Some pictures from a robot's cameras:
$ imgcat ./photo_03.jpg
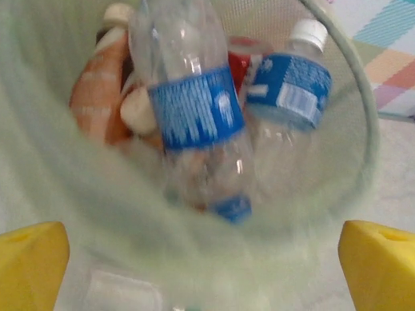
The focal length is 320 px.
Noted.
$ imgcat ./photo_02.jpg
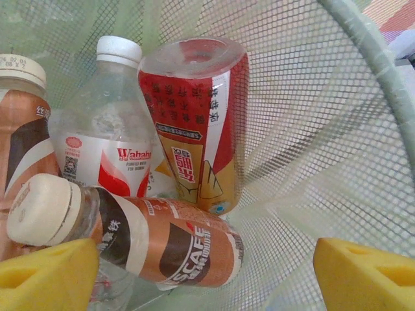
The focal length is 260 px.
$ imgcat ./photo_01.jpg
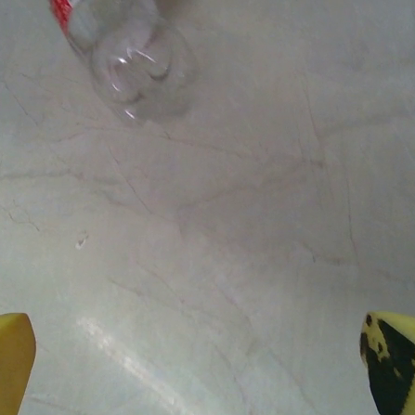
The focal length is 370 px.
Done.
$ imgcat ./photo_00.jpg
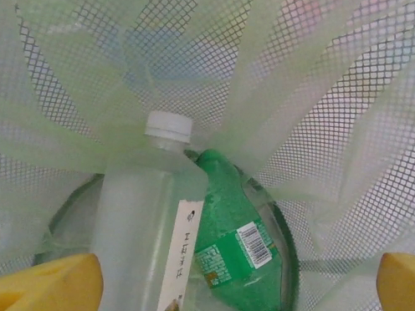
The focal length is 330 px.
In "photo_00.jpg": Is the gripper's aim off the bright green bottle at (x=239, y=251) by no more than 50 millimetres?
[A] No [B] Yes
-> [A]
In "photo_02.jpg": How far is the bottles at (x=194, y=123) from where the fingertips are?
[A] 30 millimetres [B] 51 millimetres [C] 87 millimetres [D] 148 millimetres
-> [C]
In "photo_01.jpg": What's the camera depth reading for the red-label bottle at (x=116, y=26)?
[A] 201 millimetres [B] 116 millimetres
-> [A]
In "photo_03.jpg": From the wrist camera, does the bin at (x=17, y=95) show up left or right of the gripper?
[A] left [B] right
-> [A]
